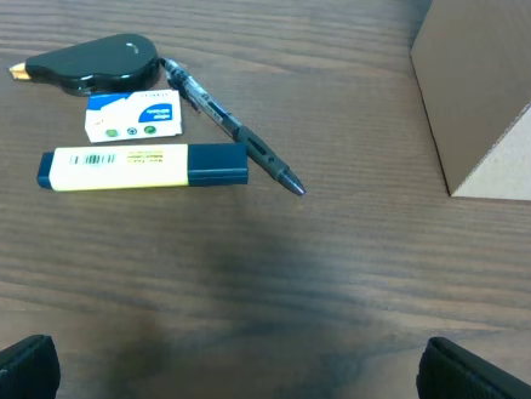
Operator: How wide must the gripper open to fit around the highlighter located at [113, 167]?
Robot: I'd put it at 24 mm.
